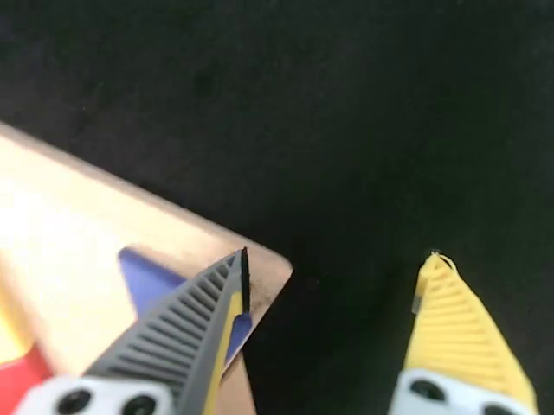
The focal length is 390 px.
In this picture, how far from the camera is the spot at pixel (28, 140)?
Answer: 10.7 cm
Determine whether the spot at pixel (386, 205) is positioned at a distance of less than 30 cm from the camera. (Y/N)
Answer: Y
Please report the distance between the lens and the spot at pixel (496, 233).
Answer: 15.2 cm
